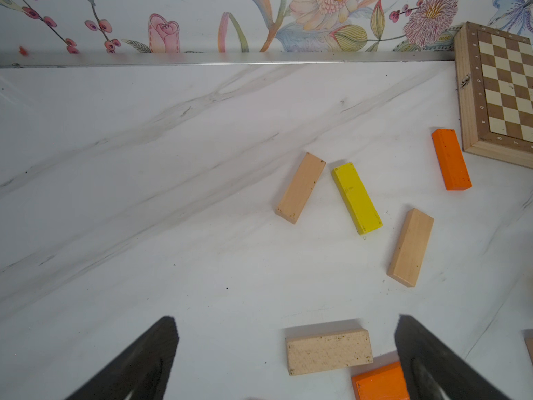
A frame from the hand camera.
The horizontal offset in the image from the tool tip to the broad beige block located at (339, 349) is 5.4 centimeters to the right.
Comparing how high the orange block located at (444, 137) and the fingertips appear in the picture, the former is higher.
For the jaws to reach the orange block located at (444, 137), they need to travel 23.2 centimeters to the right, 1.1 centimeters up and 28.0 centimeters forward.
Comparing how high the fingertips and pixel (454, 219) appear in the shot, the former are lower.
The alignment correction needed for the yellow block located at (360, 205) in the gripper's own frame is 9.2 centimeters to the right and 5.0 centimeters down.
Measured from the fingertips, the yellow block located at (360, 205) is 22.1 centimeters away.
